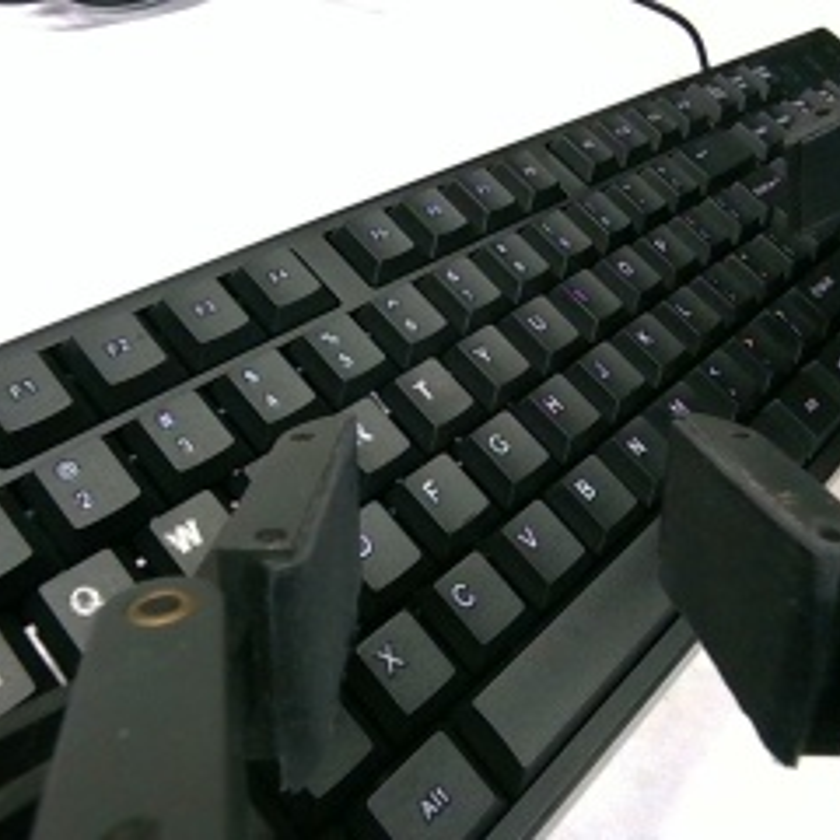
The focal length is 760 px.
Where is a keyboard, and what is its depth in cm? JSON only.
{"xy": [579, 292], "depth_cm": 19.4}
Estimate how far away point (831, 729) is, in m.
0.073
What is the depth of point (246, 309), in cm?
16.5
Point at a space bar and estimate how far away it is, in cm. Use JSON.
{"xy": [551, 687], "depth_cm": 13.7}
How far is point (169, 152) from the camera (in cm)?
21.1
